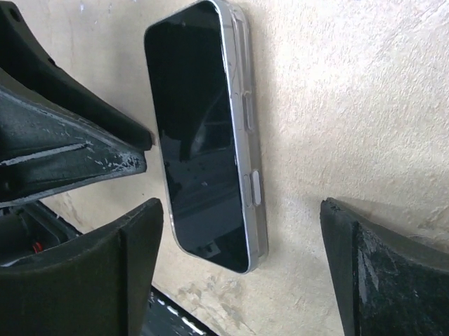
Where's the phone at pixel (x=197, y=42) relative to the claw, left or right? left
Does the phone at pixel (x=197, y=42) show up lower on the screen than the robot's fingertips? no
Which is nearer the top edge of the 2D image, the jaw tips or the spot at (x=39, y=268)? the jaw tips
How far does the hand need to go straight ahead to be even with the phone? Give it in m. 0.07 m
